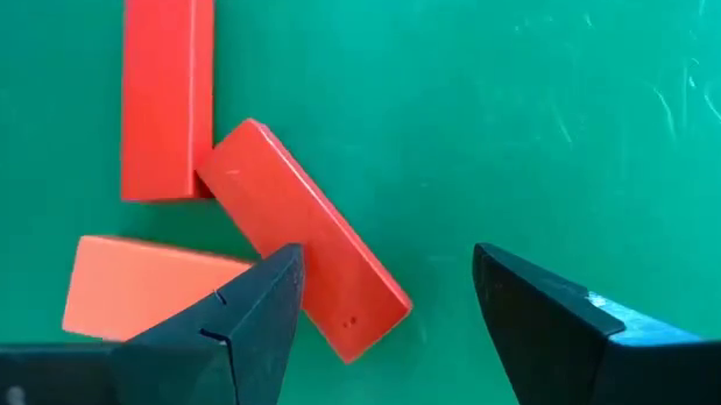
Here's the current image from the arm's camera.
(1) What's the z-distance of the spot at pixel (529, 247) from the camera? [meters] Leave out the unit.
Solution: 0.128
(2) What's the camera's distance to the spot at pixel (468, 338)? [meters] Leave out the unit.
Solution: 0.129
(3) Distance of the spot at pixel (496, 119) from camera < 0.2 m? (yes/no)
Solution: yes
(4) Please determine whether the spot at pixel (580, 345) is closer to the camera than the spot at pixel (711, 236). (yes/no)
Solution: yes
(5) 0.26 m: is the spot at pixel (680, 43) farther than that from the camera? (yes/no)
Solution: no
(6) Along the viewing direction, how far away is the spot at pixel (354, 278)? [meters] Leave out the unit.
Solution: 0.115
